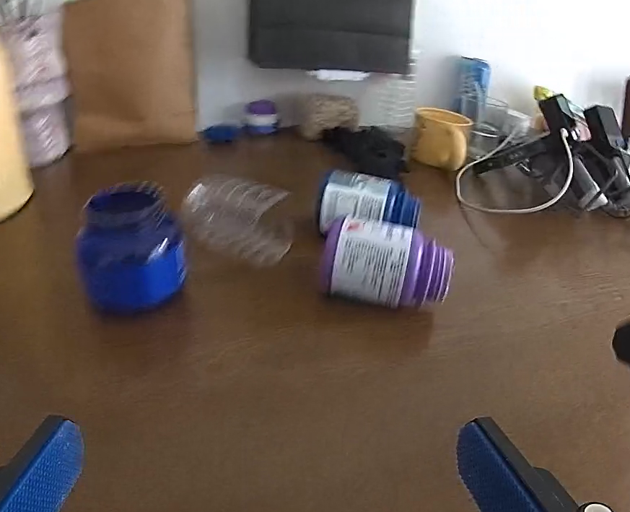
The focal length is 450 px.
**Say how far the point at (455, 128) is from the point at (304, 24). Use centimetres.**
26.5 centimeters.

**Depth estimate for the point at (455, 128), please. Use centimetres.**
61.3 centimeters.

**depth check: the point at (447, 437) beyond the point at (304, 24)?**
No.

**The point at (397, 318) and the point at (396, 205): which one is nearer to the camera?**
The point at (397, 318).

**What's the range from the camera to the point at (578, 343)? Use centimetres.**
34.1 centimeters.

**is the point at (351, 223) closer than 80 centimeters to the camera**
Yes.

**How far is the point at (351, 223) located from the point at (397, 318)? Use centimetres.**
8.3 centimeters.

